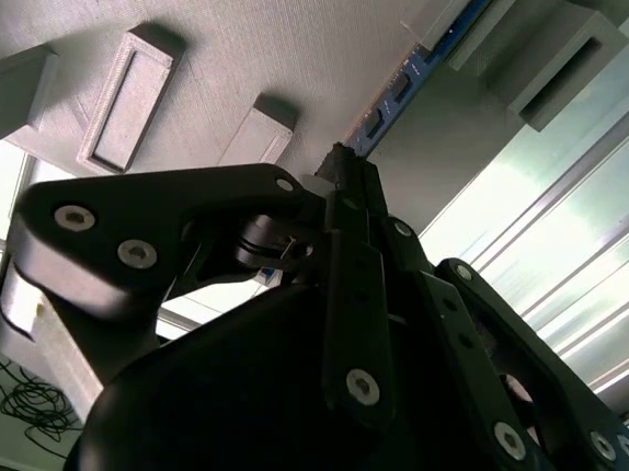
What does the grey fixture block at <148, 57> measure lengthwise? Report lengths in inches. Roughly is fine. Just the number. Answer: 2
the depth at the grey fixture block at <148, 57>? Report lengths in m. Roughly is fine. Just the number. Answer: 0.15
